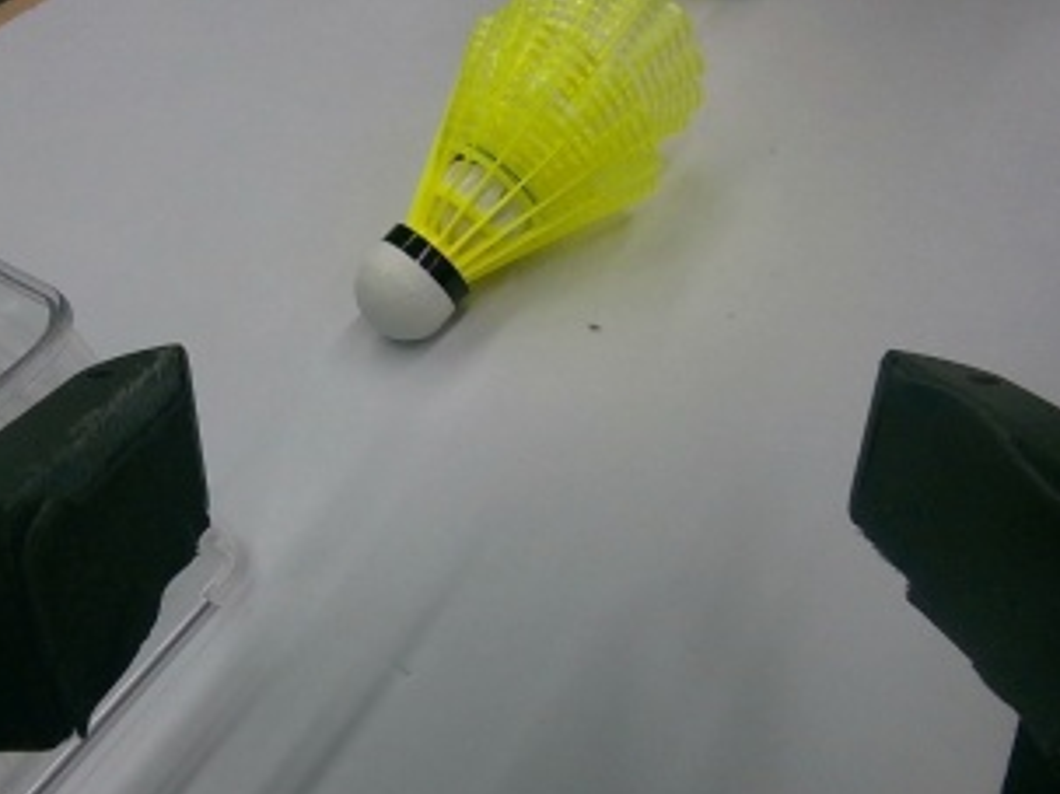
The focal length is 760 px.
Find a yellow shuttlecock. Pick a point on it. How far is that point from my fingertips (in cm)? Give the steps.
Where the fingertips would meet: at (509, 383), depth ≈ 10.8 cm
Yellow shuttlecock: at (582, 71), depth ≈ 19.4 cm
Ahead = object depth − fingertip depth = 19.4 − 10.8 = 8.6 cm
Right of the fingertips ≈ 2.3 cm
Down from the fingertips ≈ -8.4 cm
Total distance = √(ahead² + right² + down²) = √(8.6² + 2.3² + (-8.4)²) = 12.2 cm
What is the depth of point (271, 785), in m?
0.14
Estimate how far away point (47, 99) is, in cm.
34.6
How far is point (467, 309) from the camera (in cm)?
21.4
